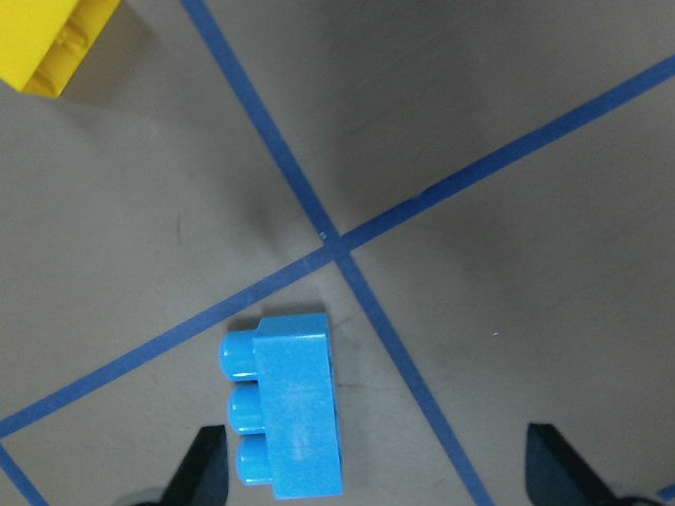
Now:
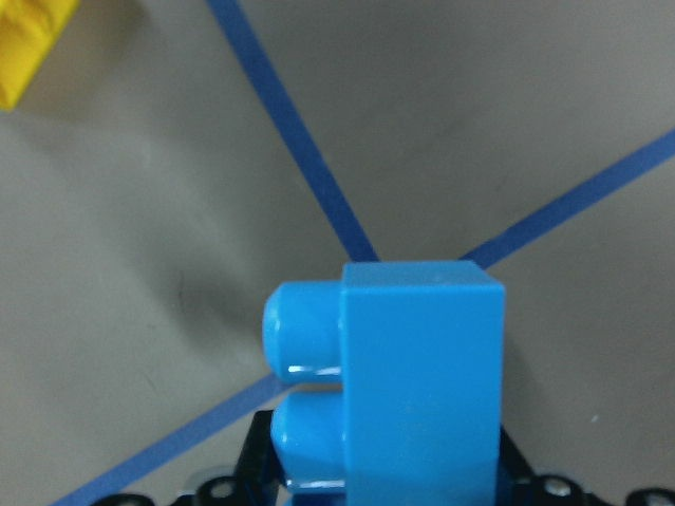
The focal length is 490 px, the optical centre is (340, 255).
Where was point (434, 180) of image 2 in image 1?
[363, 152]
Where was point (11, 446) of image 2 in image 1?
[61, 335]
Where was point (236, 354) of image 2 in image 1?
[218, 276]
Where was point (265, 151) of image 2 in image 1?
[238, 129]
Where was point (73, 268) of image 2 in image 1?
[103, 210]
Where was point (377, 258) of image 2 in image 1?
[321, 209]
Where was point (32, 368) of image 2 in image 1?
[75, 280]
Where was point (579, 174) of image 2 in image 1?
[474, 151]
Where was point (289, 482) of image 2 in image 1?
moved
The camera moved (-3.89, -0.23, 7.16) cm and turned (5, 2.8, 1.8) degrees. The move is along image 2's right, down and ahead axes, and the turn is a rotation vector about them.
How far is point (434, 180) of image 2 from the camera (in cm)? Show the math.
Same point in image 1: (363, 152)
Lens distortion: small
Without the rotation = (363, 152) rotated by (-5, -2.8, -1.8) degrees = (336, 196)
Shift in x = 336 − 434 = -98 px
Pixels from centre = 336 − 340 = -4 px
Depth = (focal length × move right − pixels from centre × move ahead) / shift = (490 × (-3.89) − (-4) × 7.16) / (-98) = (-1906.1 − (-28.64)) / (-98) = -1877.46 / (-98) = 19.2 cm
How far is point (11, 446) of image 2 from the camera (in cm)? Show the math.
Same point in image 1: (61, 335)
Lens distortion: small
Without the rotation = (61, 335) rotated by (-5, -2.8, -1.8) degrees = (26, 392)
Shift in y = 392 − 446 = -54 px
Pixels from centre = 392 − 255 = 137 px
Depth = (focal length × move down − pixels from centre × move ahead) / shift = (490 × (-0.23) − 137 × 7.16) / (-54) = (-112.7 − 980.92) / (-54) = -1093.62 / (-54) = 20.3 cm
